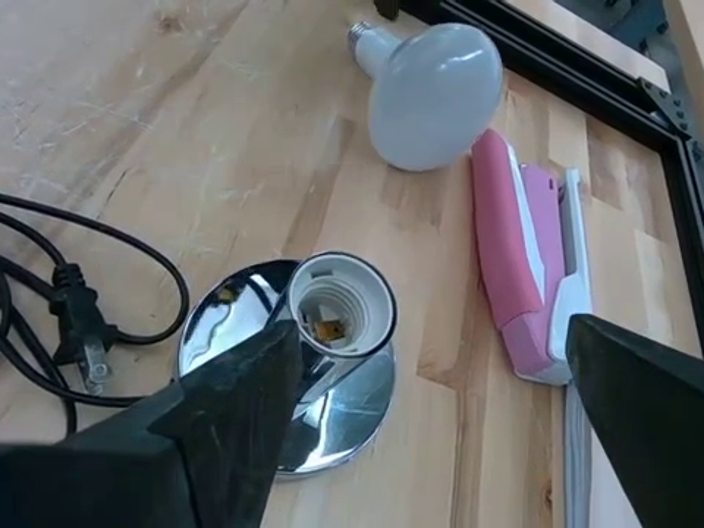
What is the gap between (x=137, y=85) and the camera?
276 mm

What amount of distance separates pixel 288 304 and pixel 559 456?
0.188 metres

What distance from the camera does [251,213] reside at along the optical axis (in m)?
0.261

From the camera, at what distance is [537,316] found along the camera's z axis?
254 mm

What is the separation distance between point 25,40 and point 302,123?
0.152 metres

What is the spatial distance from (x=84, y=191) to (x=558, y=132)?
1.198ft

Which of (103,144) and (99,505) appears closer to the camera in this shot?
(99,505)

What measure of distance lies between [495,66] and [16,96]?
0.254 m

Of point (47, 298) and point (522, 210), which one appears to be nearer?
point (47, 298)

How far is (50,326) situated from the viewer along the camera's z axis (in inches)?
7.96

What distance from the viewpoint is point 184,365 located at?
20.0 centimetres

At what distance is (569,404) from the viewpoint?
0.867ft

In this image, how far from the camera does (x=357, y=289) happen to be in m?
0.178

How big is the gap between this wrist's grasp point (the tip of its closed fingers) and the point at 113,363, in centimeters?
15.2

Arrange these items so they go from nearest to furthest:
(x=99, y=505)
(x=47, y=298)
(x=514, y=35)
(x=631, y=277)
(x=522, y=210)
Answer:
(x=99, y=505) < (x=47, y=298) < (x=522, y=210) < (x=631, y=277) < (x=514, y=35)

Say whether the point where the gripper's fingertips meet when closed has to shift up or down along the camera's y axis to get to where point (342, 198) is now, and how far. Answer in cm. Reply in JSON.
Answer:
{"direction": "up", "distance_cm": 5.8}

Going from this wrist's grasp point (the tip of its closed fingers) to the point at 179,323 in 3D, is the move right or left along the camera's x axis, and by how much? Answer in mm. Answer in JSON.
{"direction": "left", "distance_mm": 95}

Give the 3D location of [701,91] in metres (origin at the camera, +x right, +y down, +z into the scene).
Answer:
(0.417, -0.205, 0.533)

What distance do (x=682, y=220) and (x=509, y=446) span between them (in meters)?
0.294

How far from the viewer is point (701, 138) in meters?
0.498

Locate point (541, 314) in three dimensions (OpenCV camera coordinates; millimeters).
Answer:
(105, 28, 255)

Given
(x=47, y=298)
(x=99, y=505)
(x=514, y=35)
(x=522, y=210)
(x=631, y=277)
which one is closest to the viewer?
(x=99, y=505)

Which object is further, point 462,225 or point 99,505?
point 462,225

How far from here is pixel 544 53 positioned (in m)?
0.459

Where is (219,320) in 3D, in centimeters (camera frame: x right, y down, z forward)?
(-5.7, 2.4, 21.1)

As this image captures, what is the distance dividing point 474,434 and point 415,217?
134 millimetres

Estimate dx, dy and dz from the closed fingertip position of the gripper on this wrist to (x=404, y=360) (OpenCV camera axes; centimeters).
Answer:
(0.9, 3.2, 14.2)
